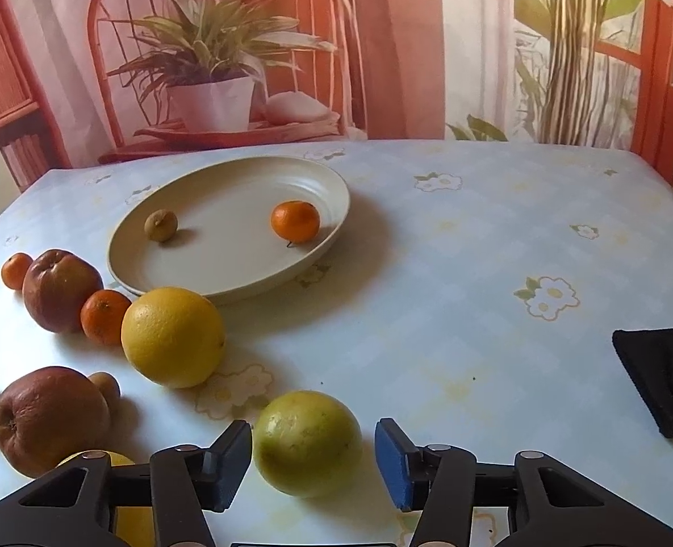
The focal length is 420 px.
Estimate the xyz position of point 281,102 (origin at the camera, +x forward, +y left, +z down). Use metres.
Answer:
(0.560, 0.073, -0.241)

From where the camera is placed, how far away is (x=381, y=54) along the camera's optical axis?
50.4 centimetres

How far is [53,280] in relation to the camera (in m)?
0.246

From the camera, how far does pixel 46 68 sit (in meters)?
0.535

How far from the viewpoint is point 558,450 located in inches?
6.98

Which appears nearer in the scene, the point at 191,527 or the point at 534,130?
the point at 191,527

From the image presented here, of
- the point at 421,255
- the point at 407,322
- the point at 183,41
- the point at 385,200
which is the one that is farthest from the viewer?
the point at 183,41

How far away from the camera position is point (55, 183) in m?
0.536

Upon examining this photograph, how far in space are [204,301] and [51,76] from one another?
635 millimetres

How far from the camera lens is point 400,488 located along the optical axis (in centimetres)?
9.3

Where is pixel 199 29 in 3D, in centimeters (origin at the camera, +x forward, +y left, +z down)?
(49.8, 18.1, -34.4)

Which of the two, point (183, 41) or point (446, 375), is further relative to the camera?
point (183, 41)

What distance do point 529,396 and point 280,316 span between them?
158 millimetres

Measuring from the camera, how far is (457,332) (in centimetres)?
24.3

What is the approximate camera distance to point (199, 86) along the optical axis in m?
0.557

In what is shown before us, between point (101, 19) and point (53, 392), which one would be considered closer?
point (53, 392)

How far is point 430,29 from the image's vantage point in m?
0.471

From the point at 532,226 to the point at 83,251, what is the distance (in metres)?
0.405

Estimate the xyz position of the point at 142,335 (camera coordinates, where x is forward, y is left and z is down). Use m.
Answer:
(0.203, 0.100, 0.030)

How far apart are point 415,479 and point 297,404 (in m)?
0.059

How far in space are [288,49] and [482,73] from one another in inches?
10.01

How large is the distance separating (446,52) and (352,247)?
1.146 ft

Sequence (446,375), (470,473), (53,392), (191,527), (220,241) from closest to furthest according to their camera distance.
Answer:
(191,527) → (470,473) → (53,392) → (446,375) → (220,241)
